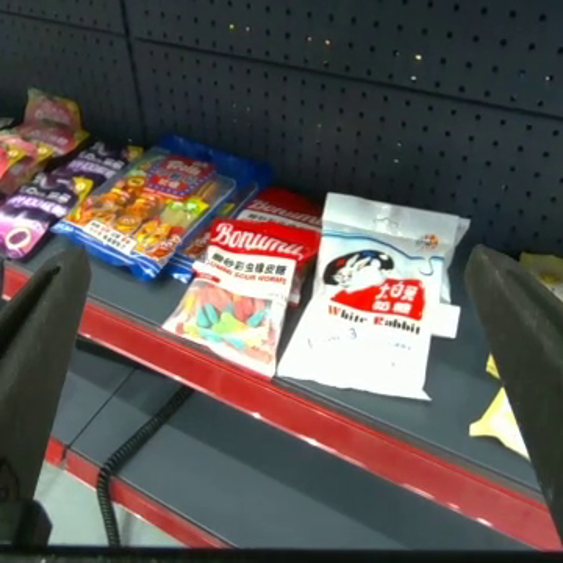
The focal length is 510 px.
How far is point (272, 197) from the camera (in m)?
0.680
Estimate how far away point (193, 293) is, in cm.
54.9
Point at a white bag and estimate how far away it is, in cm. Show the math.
Pixel: (357, 349)
Opposite edges: (314, 283), (438, 312)
Size in the image = √((438 - 314)² + (312 - 283)²) = 127 px
True size ≈ 12.1 cm
Depth = focal length × true size / size in the image = 510 × 12.1 / 127 = 48.6 cm
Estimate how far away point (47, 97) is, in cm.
83.3
